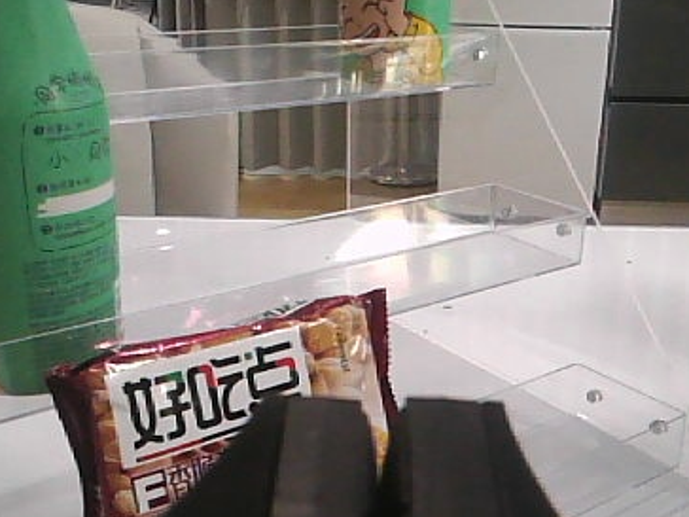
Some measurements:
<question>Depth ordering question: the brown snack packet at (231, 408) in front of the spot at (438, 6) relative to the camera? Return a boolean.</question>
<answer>true</answer>
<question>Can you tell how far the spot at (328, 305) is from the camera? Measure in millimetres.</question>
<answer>approximately 391 millimetres</answer>
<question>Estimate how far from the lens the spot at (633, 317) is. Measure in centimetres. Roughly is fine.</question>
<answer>approximately 71 centimetres</answer>
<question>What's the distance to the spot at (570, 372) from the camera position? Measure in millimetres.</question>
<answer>approximately 616 millimetres</answer>
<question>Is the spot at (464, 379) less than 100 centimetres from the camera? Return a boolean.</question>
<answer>true</answer>
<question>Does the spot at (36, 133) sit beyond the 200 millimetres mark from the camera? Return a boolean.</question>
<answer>true</answer>
